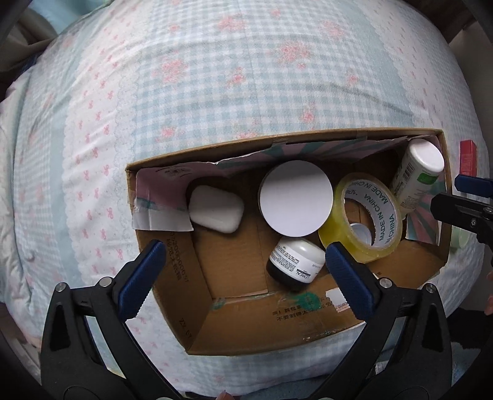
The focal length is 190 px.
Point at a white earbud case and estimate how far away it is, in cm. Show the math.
Location: (215, 209)
Edges: (188, 201), (242, 217)
Span in the image = √((242 - 188)² + (217 - 201)²) = 56 px
Physical span ≈ 5.9 cm
Distance from the camera = focal length × physical span / span in the image = 190 × 5.9 / 56 = 20.0 cm
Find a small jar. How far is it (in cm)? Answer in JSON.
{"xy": [294, 264], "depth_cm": 16.2}
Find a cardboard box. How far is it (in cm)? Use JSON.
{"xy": [197, 314], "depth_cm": 15.6}
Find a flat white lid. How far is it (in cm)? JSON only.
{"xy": [295, 198], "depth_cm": 15.9}
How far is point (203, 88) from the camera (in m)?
0.208
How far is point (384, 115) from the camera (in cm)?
20.6
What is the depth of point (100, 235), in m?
0.212
